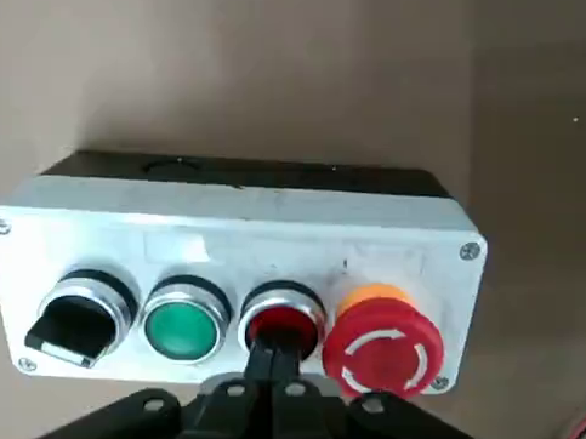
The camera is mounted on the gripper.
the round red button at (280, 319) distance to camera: 16 cm
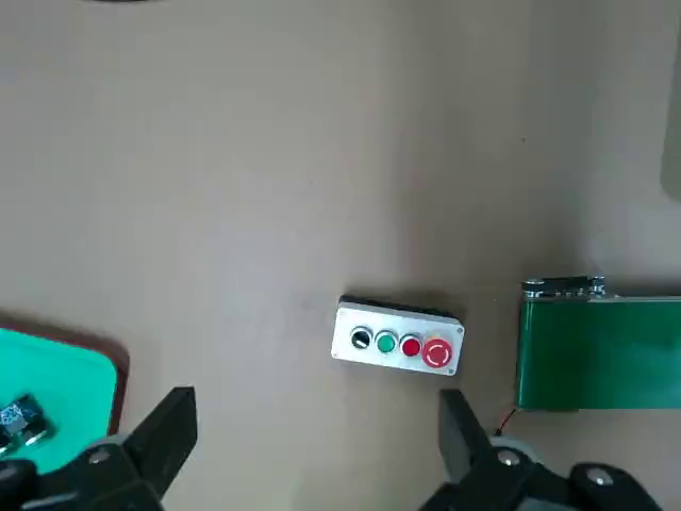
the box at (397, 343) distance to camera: 54 cm
